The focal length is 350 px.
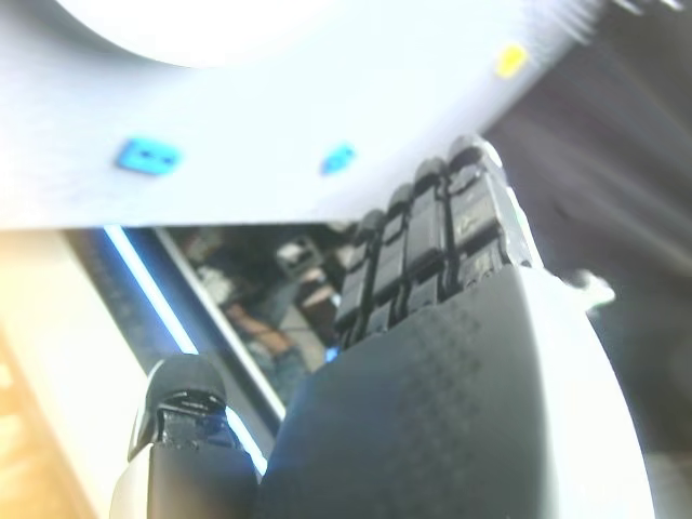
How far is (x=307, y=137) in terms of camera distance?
1.370 ft

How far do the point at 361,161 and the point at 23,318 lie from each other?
19.75 inches

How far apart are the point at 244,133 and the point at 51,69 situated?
0.16 m

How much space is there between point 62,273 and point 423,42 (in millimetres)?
567

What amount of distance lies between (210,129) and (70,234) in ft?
1.22

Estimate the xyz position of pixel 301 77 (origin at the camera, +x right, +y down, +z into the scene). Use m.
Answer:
(-0.065, -0.186, 0.333)

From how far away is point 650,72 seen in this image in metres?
0.69

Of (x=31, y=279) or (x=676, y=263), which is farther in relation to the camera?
(x=676, y=263)

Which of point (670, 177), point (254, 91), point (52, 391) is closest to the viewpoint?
point (254, 91)

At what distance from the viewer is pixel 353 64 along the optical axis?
1.192 ft

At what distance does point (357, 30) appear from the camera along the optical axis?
1.080ft

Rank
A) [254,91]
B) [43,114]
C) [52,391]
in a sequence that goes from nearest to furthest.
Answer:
[43,114] < [254,91] < [52,391]

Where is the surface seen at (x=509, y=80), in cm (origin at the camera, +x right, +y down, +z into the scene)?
(27.4, -38.4, 69.7)

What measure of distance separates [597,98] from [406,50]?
0.59 m

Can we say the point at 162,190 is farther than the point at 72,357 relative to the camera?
No

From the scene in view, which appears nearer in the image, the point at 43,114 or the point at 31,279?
the point at 43,114

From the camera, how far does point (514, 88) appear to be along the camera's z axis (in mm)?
751

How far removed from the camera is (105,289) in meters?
0.51

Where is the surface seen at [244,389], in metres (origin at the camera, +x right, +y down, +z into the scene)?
(-0.196, 0.178, 0.557)

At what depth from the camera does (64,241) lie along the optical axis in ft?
1.68

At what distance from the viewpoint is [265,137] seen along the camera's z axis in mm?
369

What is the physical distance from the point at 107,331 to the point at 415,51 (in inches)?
21.18

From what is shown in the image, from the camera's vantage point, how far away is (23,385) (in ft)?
1.44
